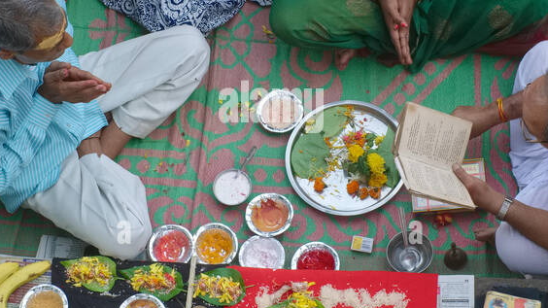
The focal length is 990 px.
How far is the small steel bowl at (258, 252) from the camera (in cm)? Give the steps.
Opposite edges: (238, 252), (285, 252)
Actual span ≈ 19.7 cm
Span in the image = 285 − 238 = 47 px
Distance = focal length × actual span / span in the image = 990 × 19.7 / 47 = 415.0 cm
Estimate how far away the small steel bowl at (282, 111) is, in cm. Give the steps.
Opposite edges: (255, 111), (303, 111)
Actual span ≈ 22.0 cm
Span in the image = 303 − 255 = 48 px
Distance = focal length × actual span / span in the image = 990 × 22.0 / 48 = 453.8 cm
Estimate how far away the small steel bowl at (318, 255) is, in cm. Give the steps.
Opposite edges: (291, 259), (339, 259)
Actual span ≈ 20.0 cm
Span in the image = 339 − 291 = 48 px
Distance = focal length × actual span / span in the image = 990 × 20.0 / 48 = 412.5 cm
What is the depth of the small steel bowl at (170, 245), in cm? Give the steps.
Opposite edges: (148, 243), (192, 243)
Actual span ≈ 18.7 cm
Span in the image = 192 − 148 = 44 px
Distance = focal length × actual span / span in the image = 990 × 18.7 / 44 = 420.8 cm
